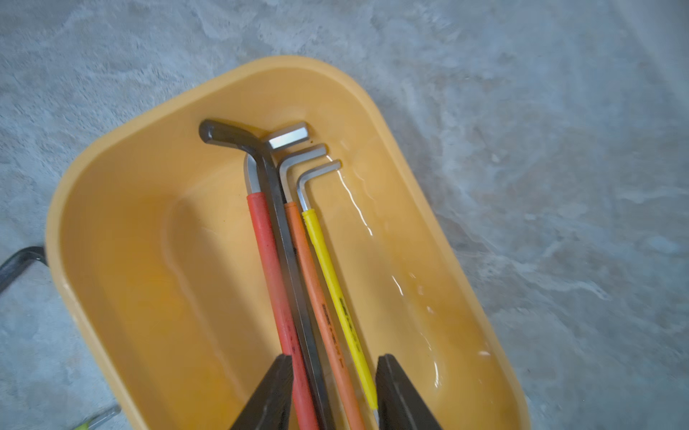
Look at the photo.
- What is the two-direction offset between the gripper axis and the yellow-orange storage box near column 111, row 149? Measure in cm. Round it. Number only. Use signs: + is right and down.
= [-10, -7]
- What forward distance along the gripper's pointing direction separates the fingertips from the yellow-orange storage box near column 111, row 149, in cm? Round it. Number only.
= 5
